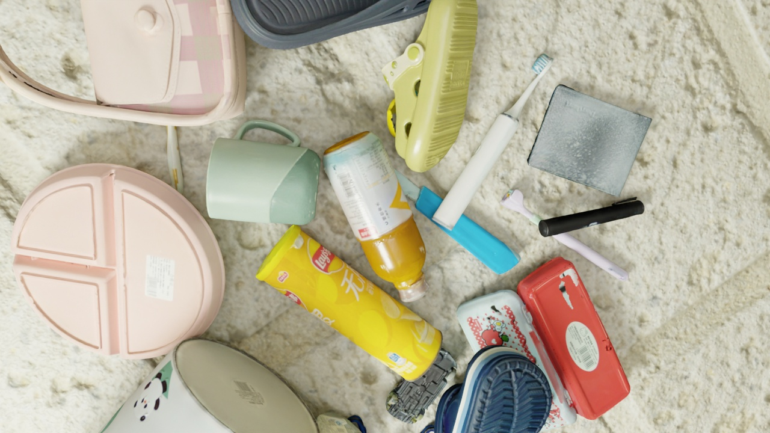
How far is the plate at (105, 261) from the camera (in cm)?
58.2
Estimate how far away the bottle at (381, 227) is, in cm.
60.0
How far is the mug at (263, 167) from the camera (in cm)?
57.8
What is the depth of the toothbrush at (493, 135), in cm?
60.8
